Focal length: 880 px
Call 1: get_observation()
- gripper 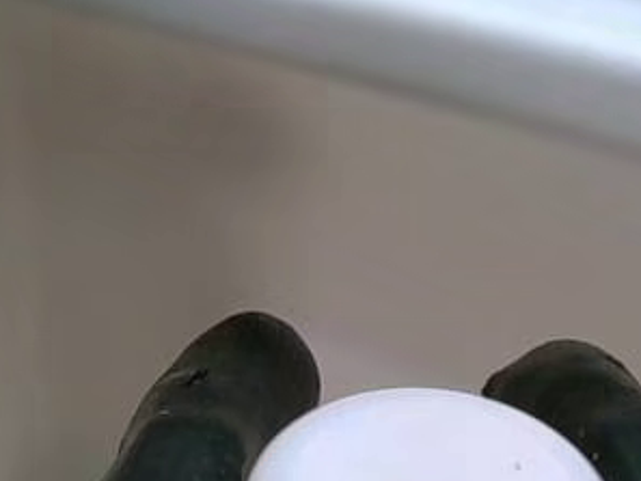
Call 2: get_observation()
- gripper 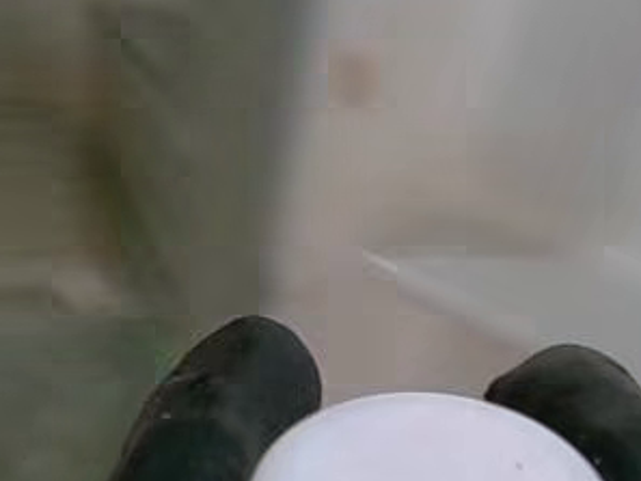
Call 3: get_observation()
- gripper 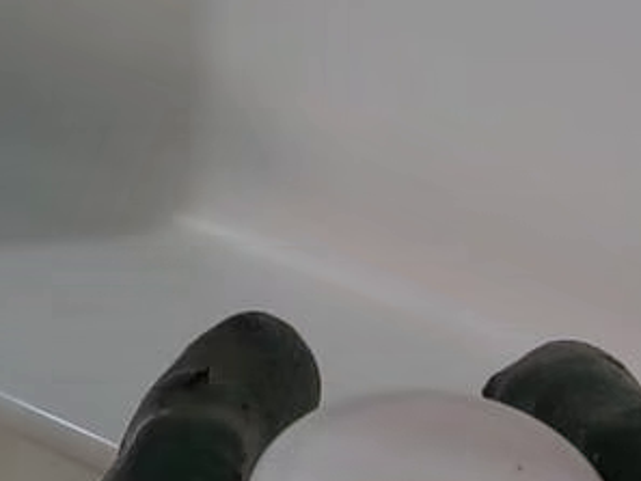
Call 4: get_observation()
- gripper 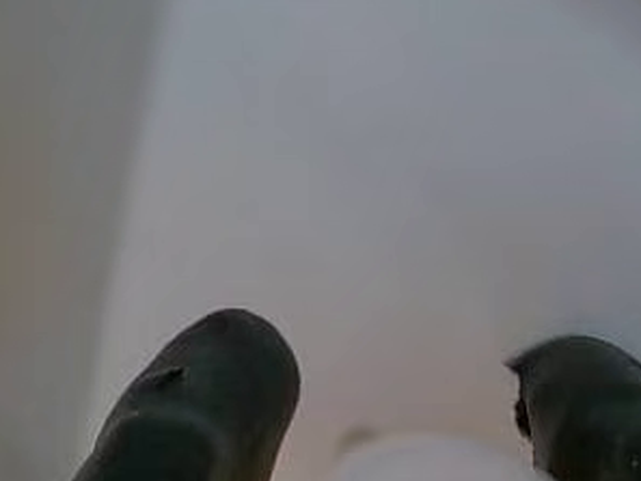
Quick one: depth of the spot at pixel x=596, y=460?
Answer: It's 0.078m away.
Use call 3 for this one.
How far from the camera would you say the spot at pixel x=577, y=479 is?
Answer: The spot at pixel x=577, y=479 sits about 0.064m away.
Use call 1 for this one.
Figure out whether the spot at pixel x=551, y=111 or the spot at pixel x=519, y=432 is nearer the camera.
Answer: The spot at pixel x=519, y=432 is in front.
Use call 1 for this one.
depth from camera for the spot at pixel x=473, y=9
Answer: 0.106m or so.
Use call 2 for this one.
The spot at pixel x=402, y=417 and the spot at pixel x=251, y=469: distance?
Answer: Around 0.013m.
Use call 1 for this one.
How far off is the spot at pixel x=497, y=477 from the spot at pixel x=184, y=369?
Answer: 0.033m or so.
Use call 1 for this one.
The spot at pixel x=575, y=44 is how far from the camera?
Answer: I'd say 0.101m.
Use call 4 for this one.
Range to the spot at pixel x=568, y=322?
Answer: About 0.104m from the camera.
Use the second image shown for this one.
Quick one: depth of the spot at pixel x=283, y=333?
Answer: That's 0.097m.
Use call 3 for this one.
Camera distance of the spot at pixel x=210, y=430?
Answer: Depth: 0.068m.
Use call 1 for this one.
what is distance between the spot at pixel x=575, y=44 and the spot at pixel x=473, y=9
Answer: My estimate is 0.013m.
